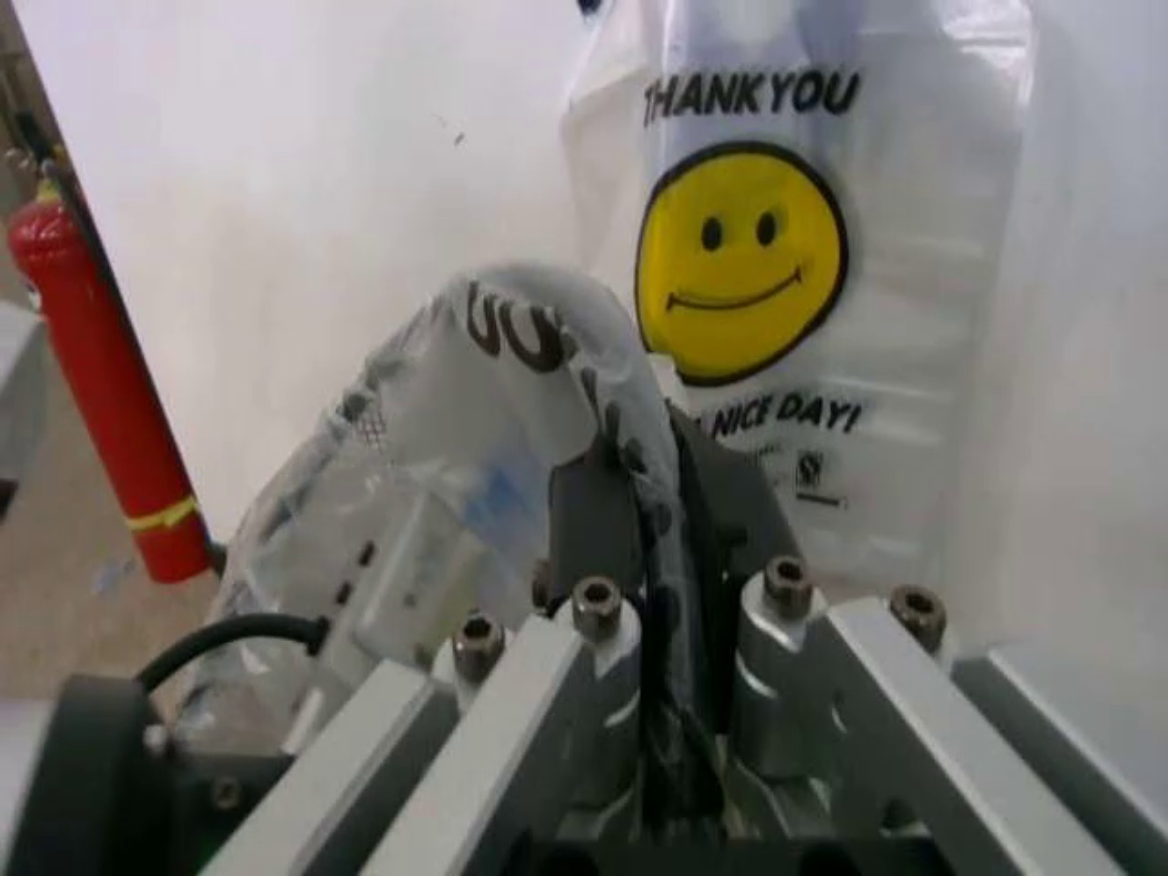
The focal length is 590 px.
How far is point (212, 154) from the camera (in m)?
0.584
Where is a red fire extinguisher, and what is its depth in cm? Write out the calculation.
Position in the image: (103, 367)
Edge pixels: (77, 404), (146, 375)
Apparent span = sqrt((146 - 77)**2 + (404 - 375)**2) = 75 px
Physical span ~ 10.3 cm
Depth = focal length * physical span / apparent span = 590 * 10.3 / 75 = 81.0 cm
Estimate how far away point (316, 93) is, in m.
0.516
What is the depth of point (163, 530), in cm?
86.4
